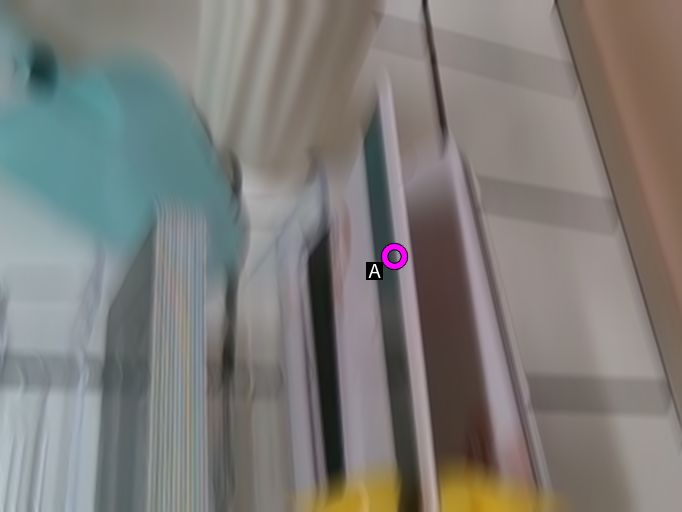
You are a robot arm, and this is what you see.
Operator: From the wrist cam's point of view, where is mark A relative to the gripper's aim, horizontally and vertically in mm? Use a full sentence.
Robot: The alignment correction needed for mark A in the gripper's frame is 4 mm left and 30 mm up.
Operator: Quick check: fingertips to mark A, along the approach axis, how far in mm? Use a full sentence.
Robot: In the gripper's forward direction, the gap from the tips to mark A measures 24 mm.
